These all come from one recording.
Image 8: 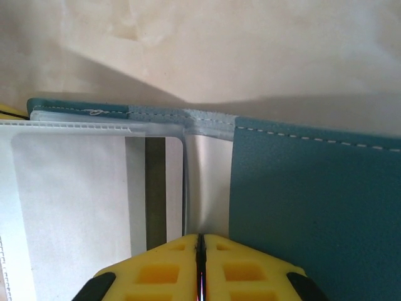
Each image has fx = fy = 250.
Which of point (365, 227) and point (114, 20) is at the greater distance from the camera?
Point (114, 20)

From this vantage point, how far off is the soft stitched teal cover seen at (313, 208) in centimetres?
6.8 centimeters

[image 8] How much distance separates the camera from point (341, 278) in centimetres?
6.7 centimeters

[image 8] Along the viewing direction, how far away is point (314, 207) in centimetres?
6.8 centimeters

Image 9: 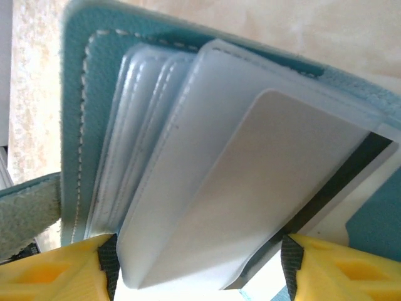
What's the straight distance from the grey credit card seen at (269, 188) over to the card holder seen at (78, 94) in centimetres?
5.7 centimeters

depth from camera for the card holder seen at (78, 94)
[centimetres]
5.7 centimeters

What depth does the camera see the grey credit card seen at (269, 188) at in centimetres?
7.4 centimeters

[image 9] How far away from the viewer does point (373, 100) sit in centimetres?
6.7 centimeters

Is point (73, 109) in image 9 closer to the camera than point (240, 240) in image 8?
Yes

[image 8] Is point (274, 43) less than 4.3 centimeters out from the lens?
No

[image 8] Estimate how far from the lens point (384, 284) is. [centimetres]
6.3 centimeters

